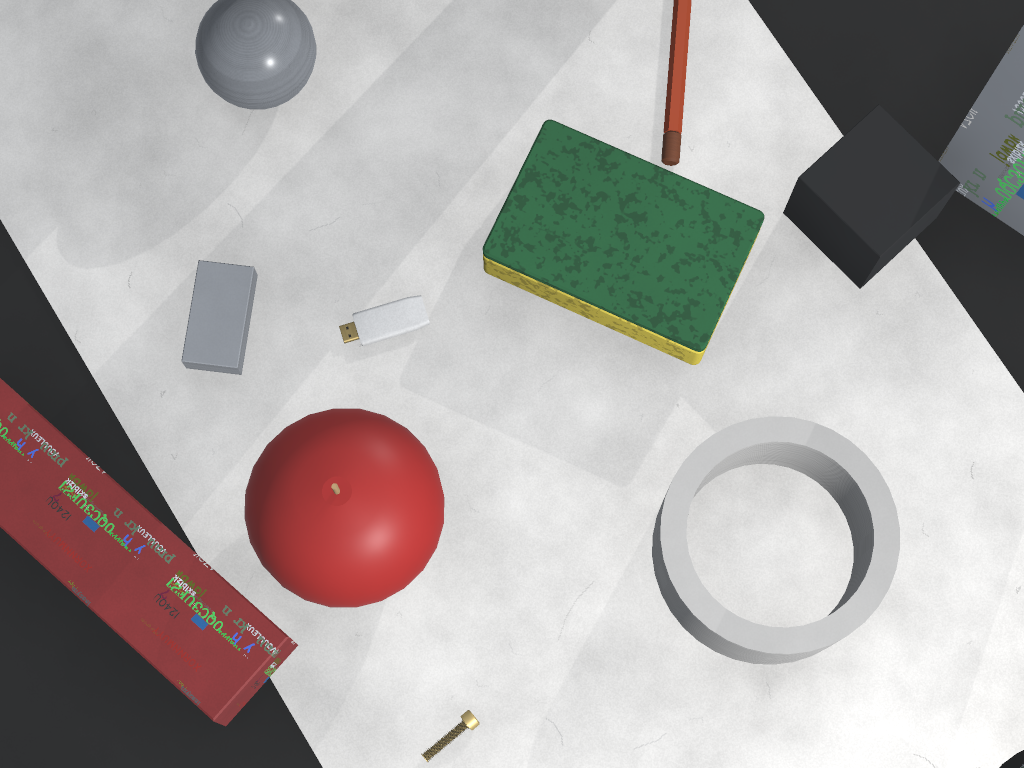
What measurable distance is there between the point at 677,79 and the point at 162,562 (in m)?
0.313

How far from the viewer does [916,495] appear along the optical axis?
83.2 centimetres

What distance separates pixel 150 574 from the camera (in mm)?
788

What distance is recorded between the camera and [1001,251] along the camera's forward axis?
0.860 meters

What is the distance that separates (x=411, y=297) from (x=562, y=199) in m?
0.080

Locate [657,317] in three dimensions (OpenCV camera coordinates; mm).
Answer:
(62, -28, 819)

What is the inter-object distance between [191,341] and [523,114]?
18.2 centimetres

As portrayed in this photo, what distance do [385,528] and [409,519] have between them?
0.011 meters

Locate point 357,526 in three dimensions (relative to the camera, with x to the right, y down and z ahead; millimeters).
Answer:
(-61, 56, 755)

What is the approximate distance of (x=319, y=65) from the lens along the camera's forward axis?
34.58 inches

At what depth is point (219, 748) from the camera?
0.809m

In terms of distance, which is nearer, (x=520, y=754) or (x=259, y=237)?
(x=520, y=754)

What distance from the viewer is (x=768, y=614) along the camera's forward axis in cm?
82.1

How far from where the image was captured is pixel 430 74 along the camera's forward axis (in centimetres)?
87.7

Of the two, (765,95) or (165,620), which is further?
(765,95)

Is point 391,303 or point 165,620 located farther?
point 391,303

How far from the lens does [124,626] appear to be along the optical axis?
2.570 ft

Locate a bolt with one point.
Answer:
(452, 734)

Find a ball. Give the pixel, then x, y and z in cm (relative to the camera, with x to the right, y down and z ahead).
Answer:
[255, 51], at (-11.0, -14.2, 82.6)
